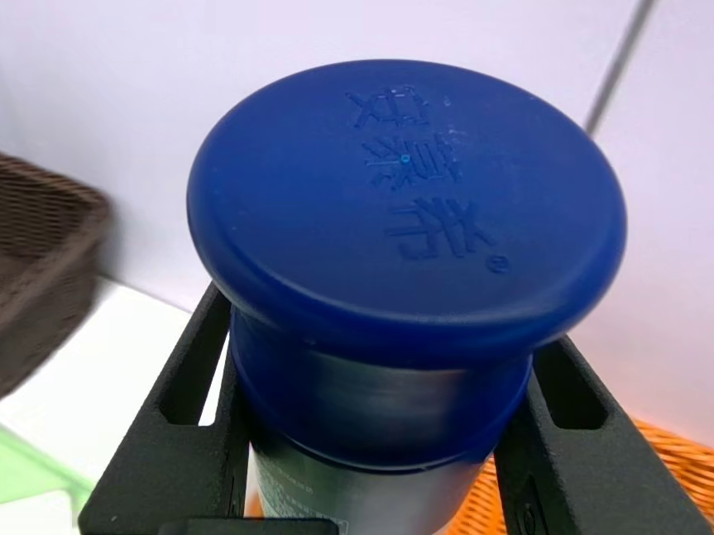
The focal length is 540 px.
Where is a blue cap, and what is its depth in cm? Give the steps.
Location: (407, 214)
Opposite edges: (189, 188), (624, 240)
Size in the image = sqrt((624 - 189)^2 + (240 - 188)^2) = 438 px
Real size ≈ 5.1 cm
Distance = focal length * real size / size in the image = 540 * 5.1 / 438 = 6.3 cm
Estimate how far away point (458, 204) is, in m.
0.06
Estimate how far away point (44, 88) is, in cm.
39.8
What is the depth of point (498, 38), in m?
0.25
